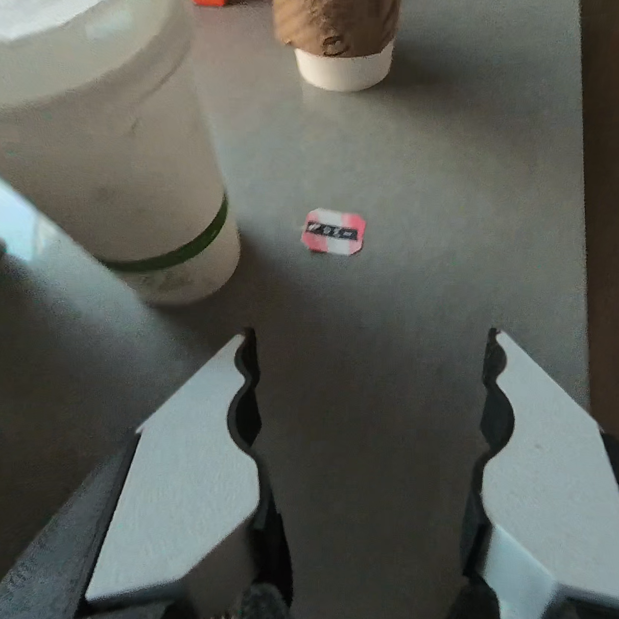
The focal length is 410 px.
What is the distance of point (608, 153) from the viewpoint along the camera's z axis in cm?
169.9

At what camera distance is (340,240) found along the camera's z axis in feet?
0.77

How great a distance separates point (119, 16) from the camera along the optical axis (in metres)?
0.13

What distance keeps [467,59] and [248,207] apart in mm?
193

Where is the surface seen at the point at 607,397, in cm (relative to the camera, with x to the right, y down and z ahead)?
(95.4, 28.0, 115.4)

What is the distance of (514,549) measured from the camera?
56mm

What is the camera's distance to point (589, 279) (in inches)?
54.65

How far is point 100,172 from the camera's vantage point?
149 millimetres

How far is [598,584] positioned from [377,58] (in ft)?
1.01

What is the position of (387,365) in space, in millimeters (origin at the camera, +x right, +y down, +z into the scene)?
(38, 28, 190)

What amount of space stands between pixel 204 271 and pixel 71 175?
70 millimetres

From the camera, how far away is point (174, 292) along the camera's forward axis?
0.698ft

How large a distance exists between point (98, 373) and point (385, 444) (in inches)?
5.42

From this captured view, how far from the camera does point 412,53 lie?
315mm

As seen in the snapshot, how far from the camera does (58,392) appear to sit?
0.20 metres

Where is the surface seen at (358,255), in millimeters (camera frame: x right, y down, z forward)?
(29, -27, 226)
